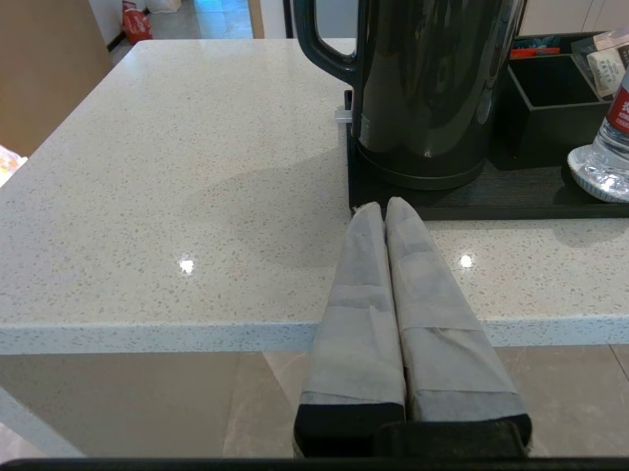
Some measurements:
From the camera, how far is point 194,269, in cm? Approx. 37.3 cm.
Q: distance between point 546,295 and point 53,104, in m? Approx. 2.749 m.
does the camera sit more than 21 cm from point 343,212 Yes.
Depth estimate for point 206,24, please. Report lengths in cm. Approx. 370.3 cm.
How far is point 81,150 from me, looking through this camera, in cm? Approx. 52.0 cm.
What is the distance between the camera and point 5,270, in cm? Approx. 38.5 cm.
